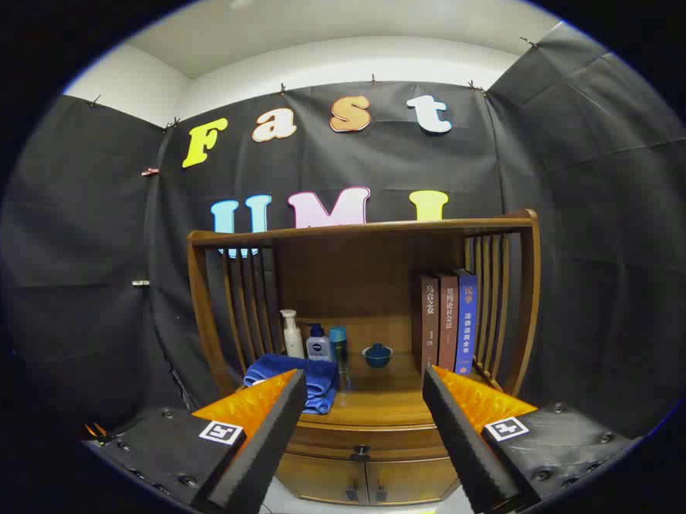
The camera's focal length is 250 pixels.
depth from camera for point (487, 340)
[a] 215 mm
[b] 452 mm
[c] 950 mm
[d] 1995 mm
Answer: [b] 452 mm
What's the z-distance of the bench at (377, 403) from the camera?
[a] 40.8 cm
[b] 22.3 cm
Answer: [a] 40.8 cm
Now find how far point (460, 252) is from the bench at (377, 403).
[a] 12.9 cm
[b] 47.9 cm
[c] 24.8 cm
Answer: [b] 47.9 cm
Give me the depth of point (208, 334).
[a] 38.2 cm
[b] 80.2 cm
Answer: [a] 38.2 cm
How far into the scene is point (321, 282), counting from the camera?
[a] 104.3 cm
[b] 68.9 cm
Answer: [b] 68.9 cm
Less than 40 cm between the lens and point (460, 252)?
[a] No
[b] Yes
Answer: [a] No
